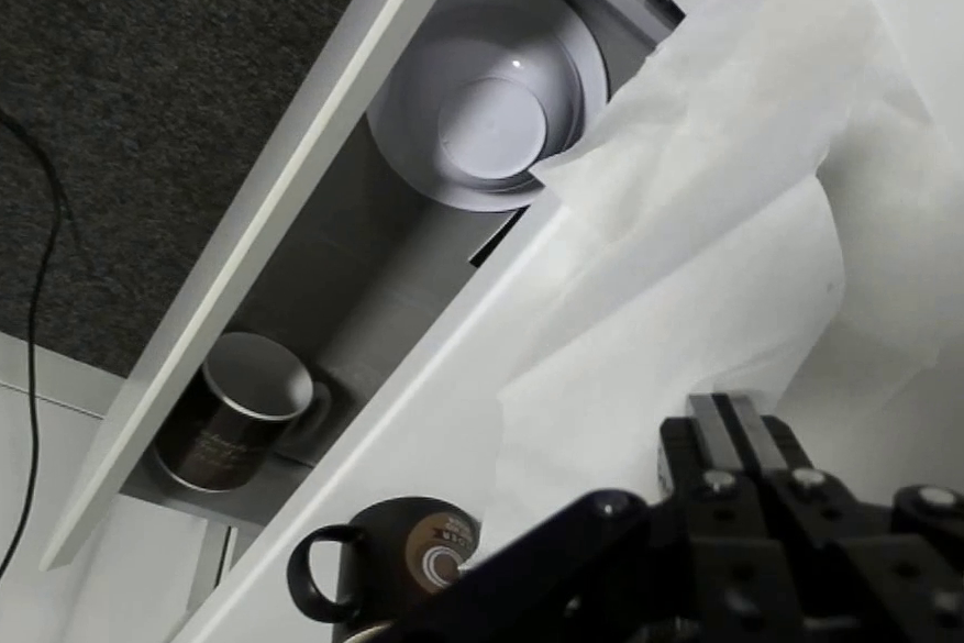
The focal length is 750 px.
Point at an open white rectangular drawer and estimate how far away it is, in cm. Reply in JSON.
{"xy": [287, 179], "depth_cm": 39.6}
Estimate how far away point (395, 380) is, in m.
0.443
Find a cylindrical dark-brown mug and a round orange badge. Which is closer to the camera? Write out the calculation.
Cylindrical dark-brown mug: at (232, 420), depth: about 56.1 cm
Round orange badge: at (441, 549), depth: about 45.2 cm
Compare the depths: 45.2 < 56.1
Answer: round orange badge
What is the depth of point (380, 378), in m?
0.657
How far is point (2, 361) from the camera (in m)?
1.348
